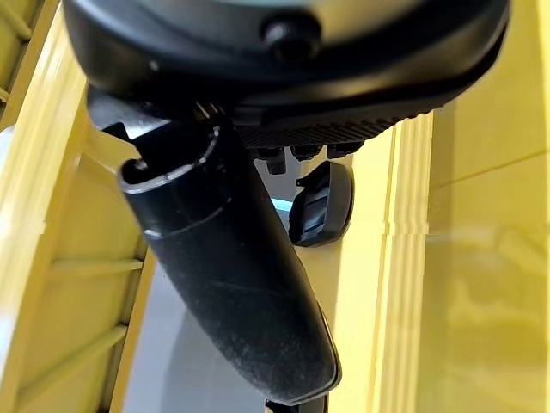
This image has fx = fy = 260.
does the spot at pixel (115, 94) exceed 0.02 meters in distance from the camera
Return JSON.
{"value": true}
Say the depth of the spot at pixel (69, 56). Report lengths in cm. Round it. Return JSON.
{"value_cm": 25}
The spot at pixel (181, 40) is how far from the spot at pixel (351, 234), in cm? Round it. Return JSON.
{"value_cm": 38}
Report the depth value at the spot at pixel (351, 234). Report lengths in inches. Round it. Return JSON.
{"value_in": 16}
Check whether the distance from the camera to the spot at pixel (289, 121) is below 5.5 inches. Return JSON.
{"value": true}
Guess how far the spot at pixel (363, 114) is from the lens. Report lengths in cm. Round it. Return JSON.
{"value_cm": 6}
